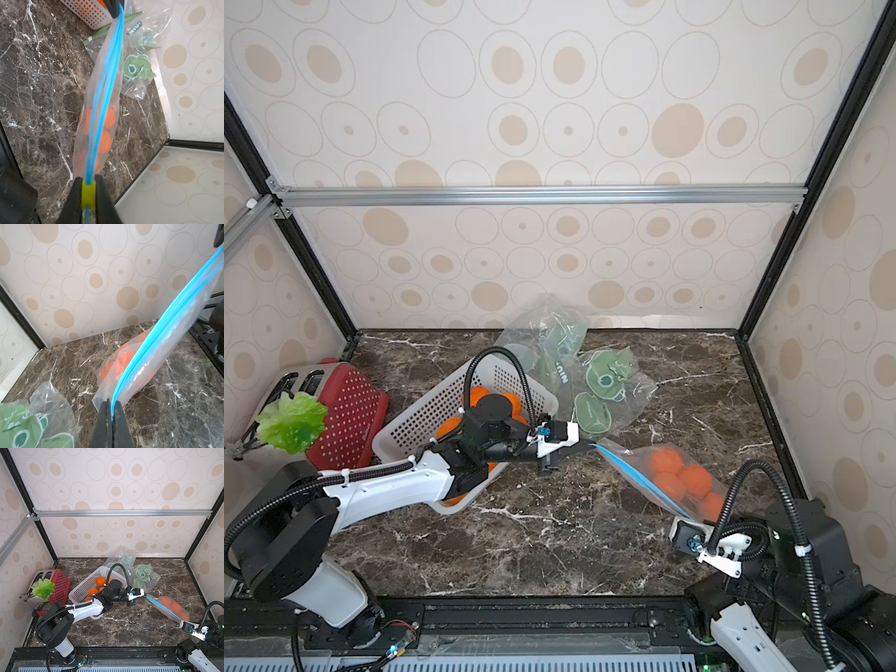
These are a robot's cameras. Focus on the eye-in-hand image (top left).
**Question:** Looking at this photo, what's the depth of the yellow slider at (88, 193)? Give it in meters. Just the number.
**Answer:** 0.079

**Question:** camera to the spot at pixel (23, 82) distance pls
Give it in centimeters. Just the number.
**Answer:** 27.6

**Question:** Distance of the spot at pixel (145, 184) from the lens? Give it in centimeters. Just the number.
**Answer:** 58.3

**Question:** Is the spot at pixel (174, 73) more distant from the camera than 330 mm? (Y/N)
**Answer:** Y

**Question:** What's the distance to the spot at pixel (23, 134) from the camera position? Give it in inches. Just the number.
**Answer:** 10.5

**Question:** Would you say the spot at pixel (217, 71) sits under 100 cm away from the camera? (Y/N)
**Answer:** Y

